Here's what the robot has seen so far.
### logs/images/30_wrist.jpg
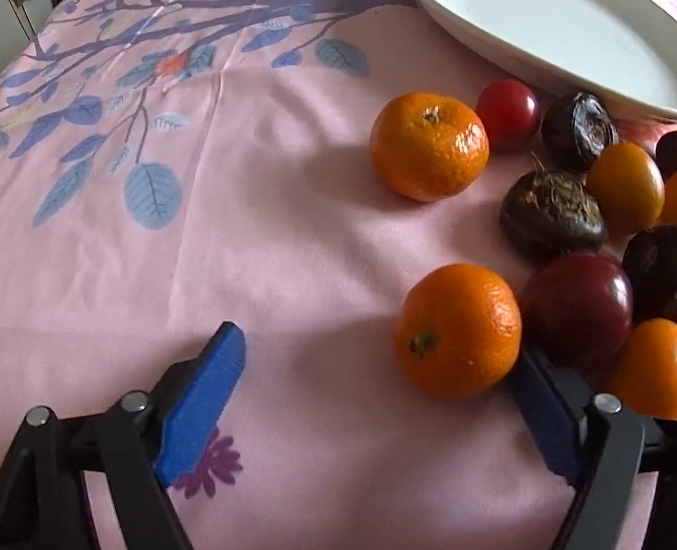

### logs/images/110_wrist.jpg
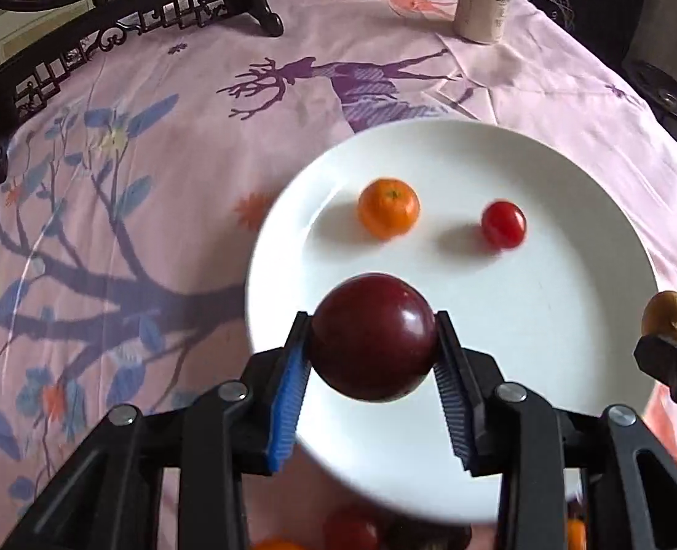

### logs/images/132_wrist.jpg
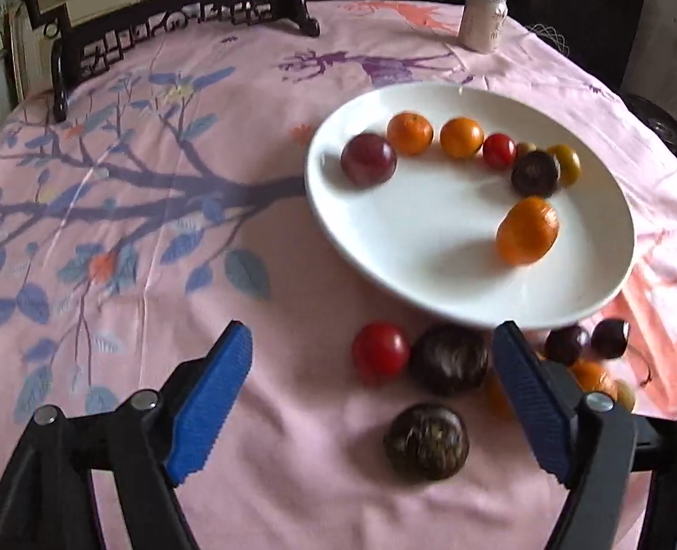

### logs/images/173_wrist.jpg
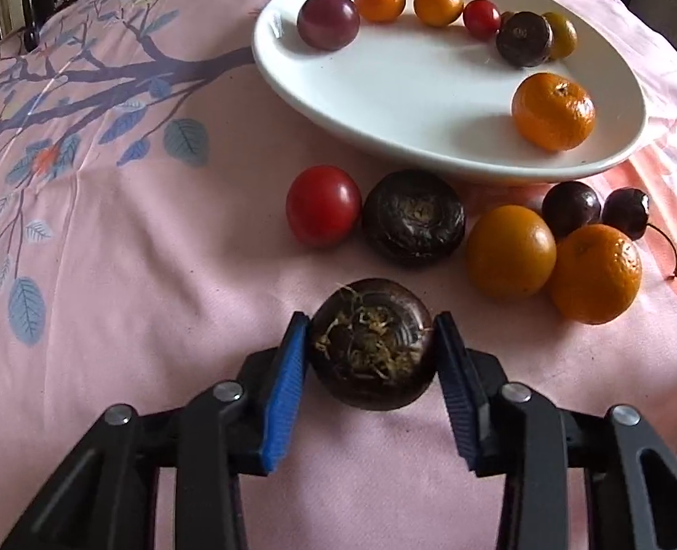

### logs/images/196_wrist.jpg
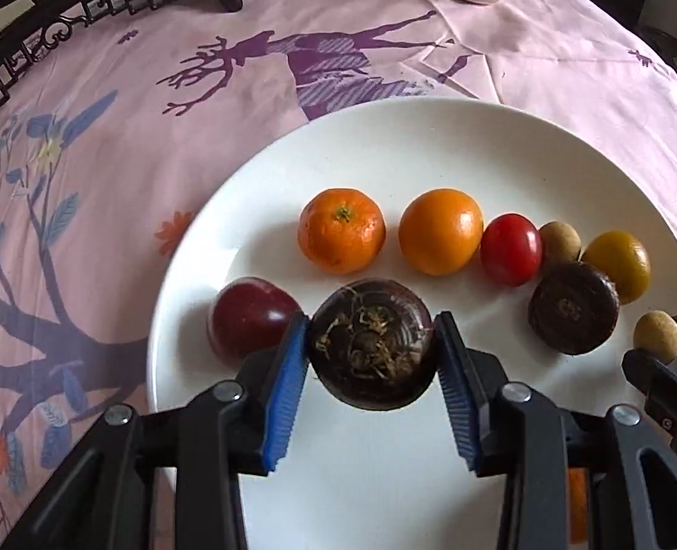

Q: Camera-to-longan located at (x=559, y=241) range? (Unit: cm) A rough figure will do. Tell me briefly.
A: I'd say 15 centimeters.
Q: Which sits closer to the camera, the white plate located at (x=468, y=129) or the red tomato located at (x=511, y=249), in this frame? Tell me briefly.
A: Should be the red tomato.
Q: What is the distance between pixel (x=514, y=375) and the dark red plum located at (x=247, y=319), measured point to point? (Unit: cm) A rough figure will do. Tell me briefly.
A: The distance is about 12 centimeters.
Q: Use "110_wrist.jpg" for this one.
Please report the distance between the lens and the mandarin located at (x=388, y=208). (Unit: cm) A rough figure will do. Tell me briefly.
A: Somewhere near 22 centimeters.
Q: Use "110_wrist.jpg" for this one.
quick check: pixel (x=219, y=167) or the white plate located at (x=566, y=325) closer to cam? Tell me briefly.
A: It's the white plate located at (x=566, y=325).
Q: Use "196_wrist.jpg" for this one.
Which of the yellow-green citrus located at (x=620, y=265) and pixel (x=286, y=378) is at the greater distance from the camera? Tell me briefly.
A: The yellow-green citrus located at (x=620, y=265) is further.
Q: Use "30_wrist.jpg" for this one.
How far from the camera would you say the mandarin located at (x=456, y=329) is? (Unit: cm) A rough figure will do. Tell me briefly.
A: It's 9 centimeters away.
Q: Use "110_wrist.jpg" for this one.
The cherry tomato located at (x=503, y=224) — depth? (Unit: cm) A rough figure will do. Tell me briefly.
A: It's roughly 22 centimeters from the lens.
